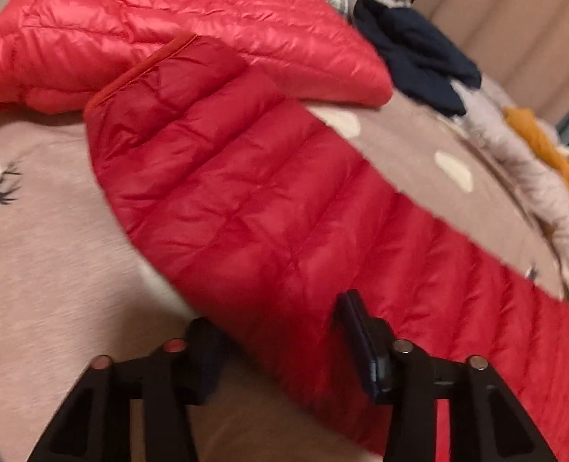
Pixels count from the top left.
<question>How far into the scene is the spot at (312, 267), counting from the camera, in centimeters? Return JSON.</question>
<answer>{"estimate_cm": 11.4}</answer>
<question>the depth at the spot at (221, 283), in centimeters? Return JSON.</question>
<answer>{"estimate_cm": 10.1}</answer>
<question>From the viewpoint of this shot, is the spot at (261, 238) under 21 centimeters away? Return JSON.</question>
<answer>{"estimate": true}</answer>
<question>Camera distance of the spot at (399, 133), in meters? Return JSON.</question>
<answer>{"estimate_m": 0.283}</answer>
